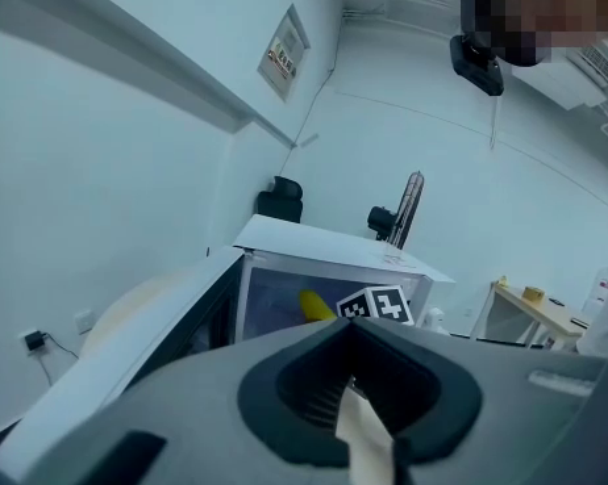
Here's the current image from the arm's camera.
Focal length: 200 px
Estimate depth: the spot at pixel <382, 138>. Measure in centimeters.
153.9 cm.
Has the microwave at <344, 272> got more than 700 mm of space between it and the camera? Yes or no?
No.
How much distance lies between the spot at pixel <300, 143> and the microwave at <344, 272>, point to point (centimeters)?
171.3 cm.
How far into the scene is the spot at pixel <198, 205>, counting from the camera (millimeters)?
1154 mm.
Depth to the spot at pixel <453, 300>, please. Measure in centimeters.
159.6 cm.
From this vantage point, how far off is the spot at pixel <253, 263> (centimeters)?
29.7 cm.
